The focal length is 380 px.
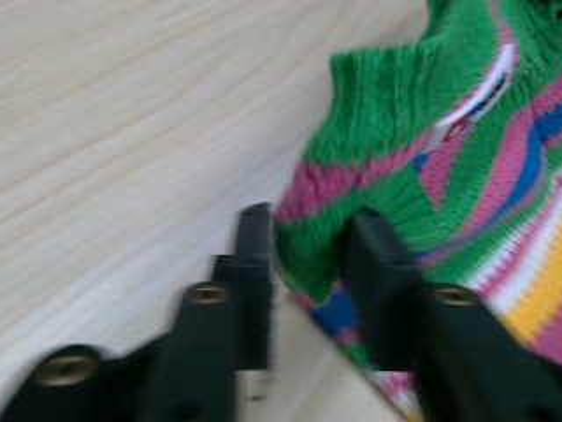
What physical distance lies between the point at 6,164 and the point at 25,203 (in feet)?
0.077

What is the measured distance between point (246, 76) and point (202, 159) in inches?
2.37

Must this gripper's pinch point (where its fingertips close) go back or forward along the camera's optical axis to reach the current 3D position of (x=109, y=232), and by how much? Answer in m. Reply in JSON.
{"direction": "forward", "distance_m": 0.044}

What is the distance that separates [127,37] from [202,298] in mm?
196

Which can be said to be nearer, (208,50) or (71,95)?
(71,95)

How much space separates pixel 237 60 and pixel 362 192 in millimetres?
145

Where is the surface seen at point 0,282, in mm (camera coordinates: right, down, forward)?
(-107, 27, 143)

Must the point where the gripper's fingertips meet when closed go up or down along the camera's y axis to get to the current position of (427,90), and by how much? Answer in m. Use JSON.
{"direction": "up", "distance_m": 0.039}

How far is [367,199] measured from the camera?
0.107m

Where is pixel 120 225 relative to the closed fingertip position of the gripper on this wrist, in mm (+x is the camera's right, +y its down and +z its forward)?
(-75, -1, 46)

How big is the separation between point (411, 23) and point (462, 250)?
165 mm

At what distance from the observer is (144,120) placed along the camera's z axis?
187 mm

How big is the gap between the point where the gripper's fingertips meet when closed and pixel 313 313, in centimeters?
5.0

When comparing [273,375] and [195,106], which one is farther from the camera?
[195,106]

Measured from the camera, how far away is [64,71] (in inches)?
7.71

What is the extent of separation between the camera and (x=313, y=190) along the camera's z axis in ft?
0.327

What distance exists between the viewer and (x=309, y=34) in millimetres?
234

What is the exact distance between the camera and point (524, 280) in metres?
0.166

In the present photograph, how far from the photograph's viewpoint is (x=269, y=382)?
0.138 m

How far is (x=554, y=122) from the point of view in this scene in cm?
18.8

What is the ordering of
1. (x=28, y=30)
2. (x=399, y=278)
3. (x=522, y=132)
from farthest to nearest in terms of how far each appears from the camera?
(x=28, y=30), (x=522, y=132), (x=399, y=278)

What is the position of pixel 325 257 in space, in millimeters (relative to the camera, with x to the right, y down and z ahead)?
(13, 13, 109)

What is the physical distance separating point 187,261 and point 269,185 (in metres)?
0.051

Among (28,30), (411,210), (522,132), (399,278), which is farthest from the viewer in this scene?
(28,30)

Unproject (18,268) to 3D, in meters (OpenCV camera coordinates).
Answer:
(-0.103, 0.022, 0.146)

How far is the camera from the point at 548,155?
0.192m

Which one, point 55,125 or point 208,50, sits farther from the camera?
point 208,50
